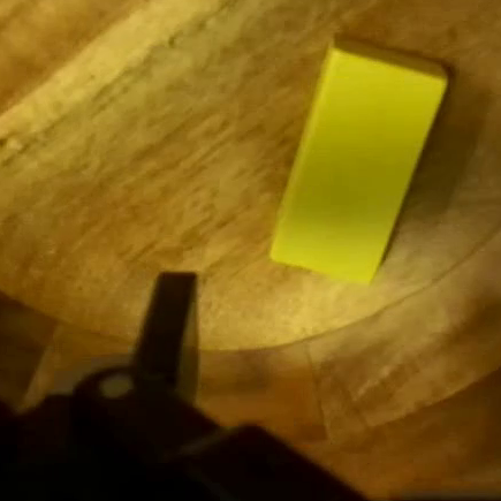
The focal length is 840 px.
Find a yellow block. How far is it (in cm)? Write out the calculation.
Position in the image: (381, 89)
Opposite edges: (325, 273), (392, 51)
Apparent span = √((392 − 325)² + (273 − 51)²) = 232 px
Real span ≈ 6.0 cm
Distance from the camera = focal length × real span ÷ apparent span = 840 × 6.0 ÷ 232 = 21.7 cm
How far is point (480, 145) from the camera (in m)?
0.221
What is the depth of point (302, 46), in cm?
21.3
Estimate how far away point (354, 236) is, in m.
0.220
